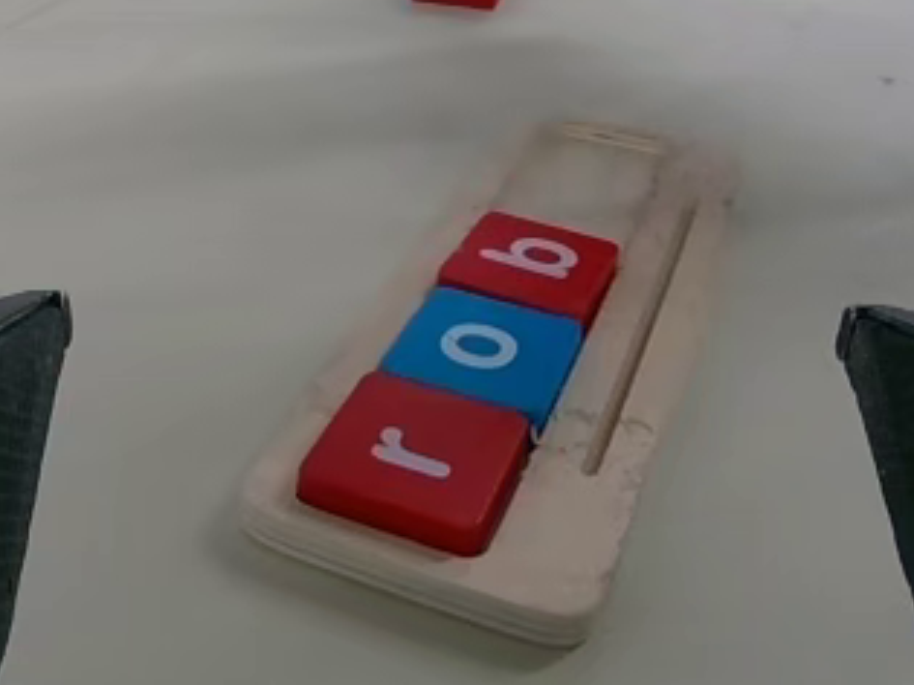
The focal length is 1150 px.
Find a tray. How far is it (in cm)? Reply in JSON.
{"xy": [564, 541], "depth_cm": 16.8}
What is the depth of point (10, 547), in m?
0.086
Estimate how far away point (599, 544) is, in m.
0.167
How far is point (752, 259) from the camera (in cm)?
25.0
